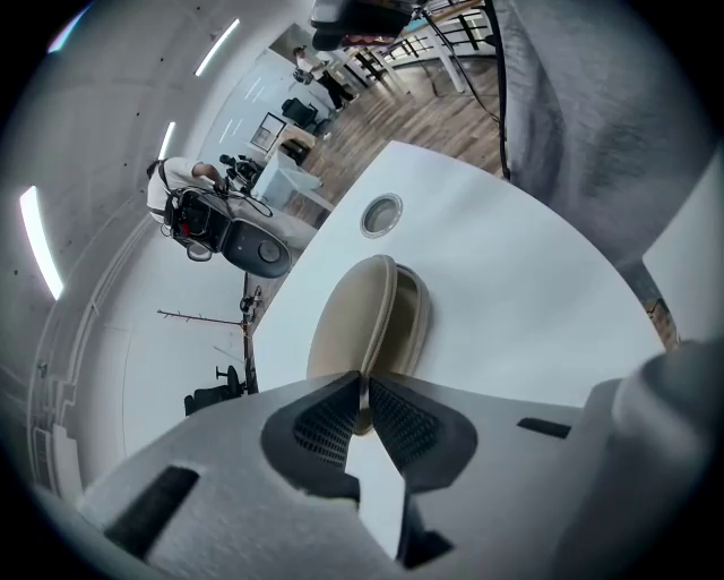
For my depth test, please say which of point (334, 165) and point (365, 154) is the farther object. Point (334, 165).
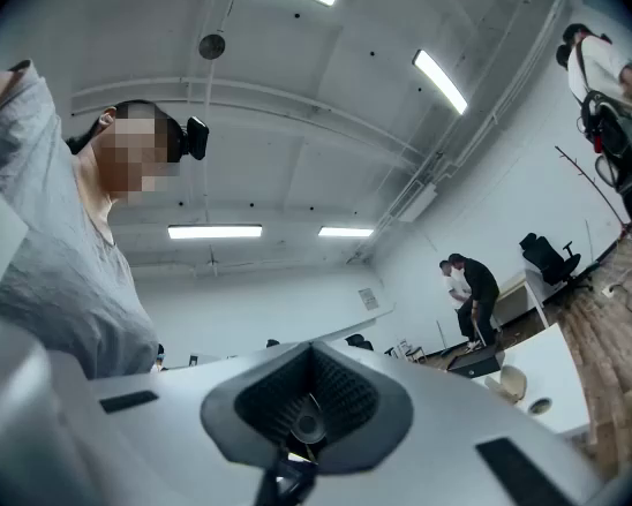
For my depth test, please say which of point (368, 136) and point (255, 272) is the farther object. Point (255, 272).
